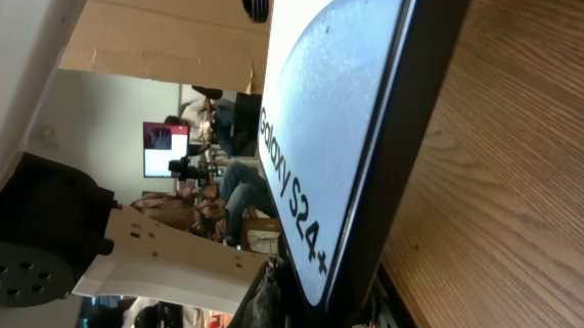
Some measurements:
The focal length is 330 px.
- Compare the depth of point (166, 165) and point (259, 76); which is closer to the camera?
- Point (259, 76)
- Range to point (96, 125)?
- 345.0 centimeters
- Estimate, in the real 3D scene, the distance from point (96, 125) to point (166, 165).
- 104.3 centimeters
- From where the camera is, is point (429, 189) the more distant one compared to point (505, 183)? (yes/no)
- Yes
- Find the distance between point (134, 256) and the camera.
- 26.9 centimeters
- At what distance from the camera does point (134, 159) appear?
- 358.4 centimeters
- Taking depth into account, what's the distance between point (134, 159) and point (505, 183)?
- 379.2 centimeters
